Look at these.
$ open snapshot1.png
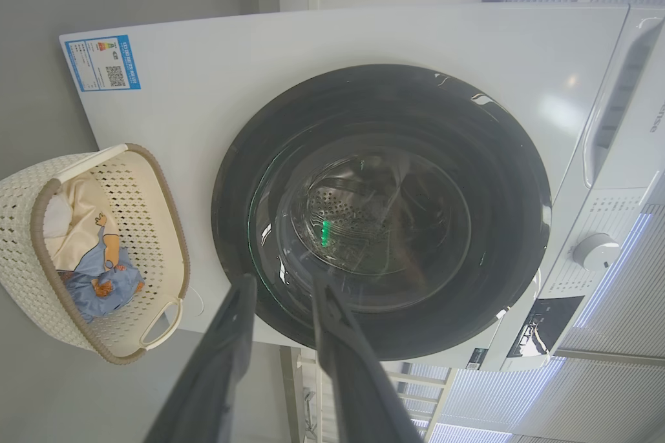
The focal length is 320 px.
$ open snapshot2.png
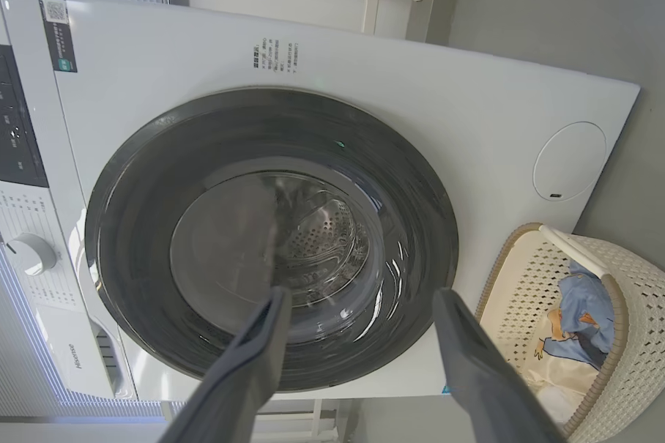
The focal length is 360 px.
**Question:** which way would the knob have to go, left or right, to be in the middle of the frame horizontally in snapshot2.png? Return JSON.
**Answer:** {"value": "right"}

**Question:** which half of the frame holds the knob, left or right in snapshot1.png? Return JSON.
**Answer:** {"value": "right"}

